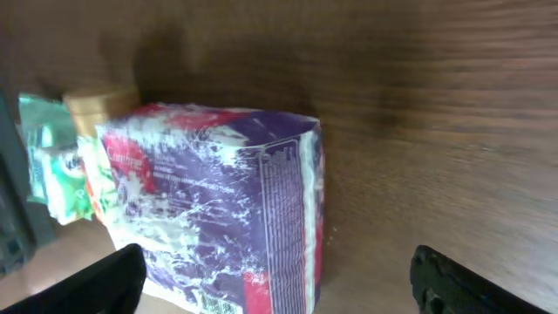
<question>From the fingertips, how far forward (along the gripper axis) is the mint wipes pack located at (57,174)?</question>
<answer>14.8 cm ahead.</answer>
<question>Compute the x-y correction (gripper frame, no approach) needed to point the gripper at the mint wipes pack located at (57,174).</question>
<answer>Shift 19.7 cm left and 4.8 cm down.</answer>
